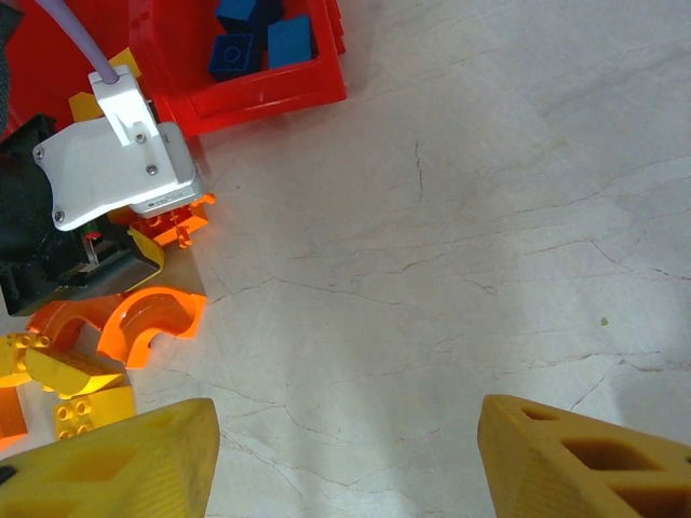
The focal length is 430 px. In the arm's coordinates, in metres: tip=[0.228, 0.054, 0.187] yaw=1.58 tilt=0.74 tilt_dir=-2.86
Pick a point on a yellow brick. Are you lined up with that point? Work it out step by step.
Yellow brick: pixel (76, 372)
Going straight down, the gripper lands at: (413, 385)
Gap right in the image: about -0.226 m
Gap up in the image: about 0.008 m
Image right, in the arm's axes = (cos(yaw), sin(yaw)) = (cos(1.58), sin(1.58)) = (-0.009, 1.000)
Image up, in the arm's axes = (-sin(yaw), cos(yaw)) = (-1.000, -0.009)
Move = gap right * image right + gap up * image up = -0.226 * (-0.009, 1.000) + 0.008 * (-1.000, -0.009) = (-0.006, -0.226) m
Target = tip + move = (0.228, 0.054) + (-0.006, -0.226) = (0.222, -0.172) m
Distance to move = sqrt((-0.006)^2 + (-0.226)^2) = 0.226 m
Lined up (within 0.02 m)? 0.226 >= 0.02, so no
